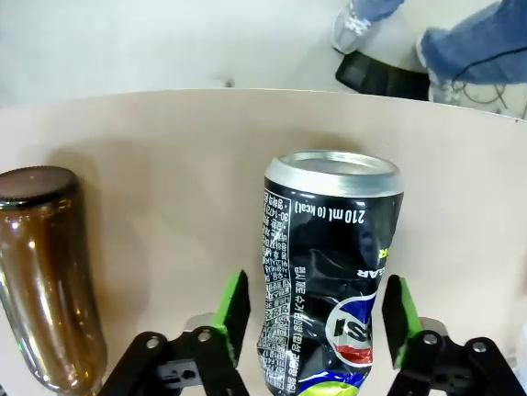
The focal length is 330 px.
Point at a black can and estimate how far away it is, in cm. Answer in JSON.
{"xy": [331, 201], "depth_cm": 10.1}
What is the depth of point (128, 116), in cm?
13.5
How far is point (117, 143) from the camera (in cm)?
13.9
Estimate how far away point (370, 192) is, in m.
0.10
